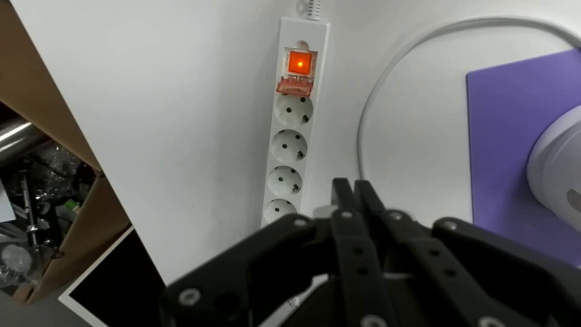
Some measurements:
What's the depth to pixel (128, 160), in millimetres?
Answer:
~437 mm.
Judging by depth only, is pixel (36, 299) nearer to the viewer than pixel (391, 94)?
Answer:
No.
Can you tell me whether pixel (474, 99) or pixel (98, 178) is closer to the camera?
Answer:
Pixel (474, 99).
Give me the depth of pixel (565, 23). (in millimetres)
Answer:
~311 mm.
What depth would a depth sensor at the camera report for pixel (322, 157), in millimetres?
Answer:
~396 mm.
